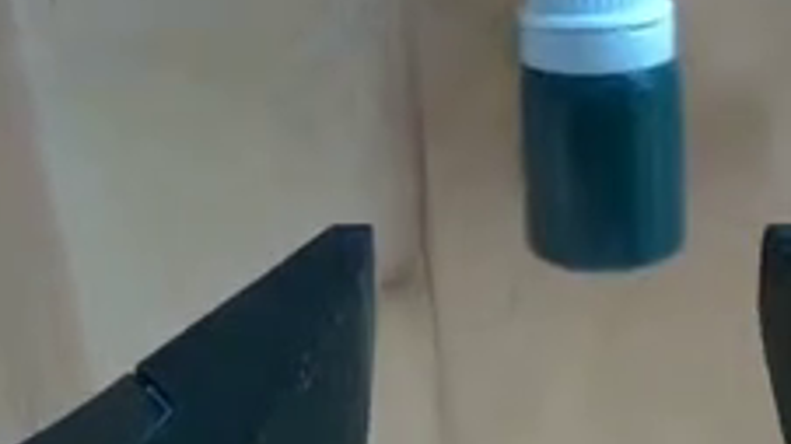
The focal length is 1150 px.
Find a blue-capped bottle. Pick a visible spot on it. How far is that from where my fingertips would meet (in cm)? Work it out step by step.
Where the fingertips would meet: at (594, 289), depth ≈ 10.9 cm
Blue-capped bottle: at (603, 96), depth ≈ 12.4 cm
Forward = object depth - fingertip depth = 12.4 - 10.9 = 1.5 cm
Right of the fingertips ≈ 0.3 cm
Down from the fingertips ≈ -1.8 cm
Straight-line distance = √(forward² + right² + down²) = √(1.5² + 0.3² + (-1.8)²) = 2.4 cm
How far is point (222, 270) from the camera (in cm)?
14.2
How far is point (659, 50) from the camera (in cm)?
12.6
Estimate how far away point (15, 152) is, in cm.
13.6
